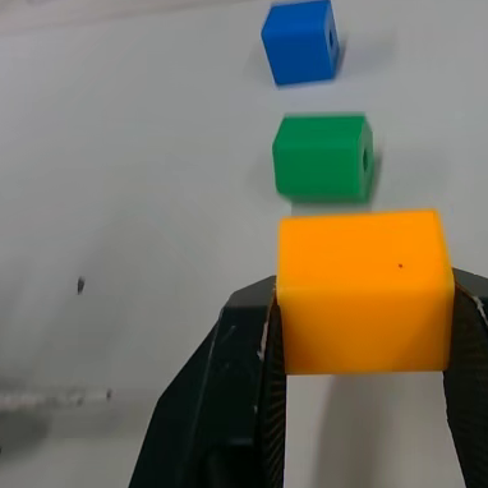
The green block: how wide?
My estimate is 3.6 cm.

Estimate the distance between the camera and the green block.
17.0 cm from the camera.

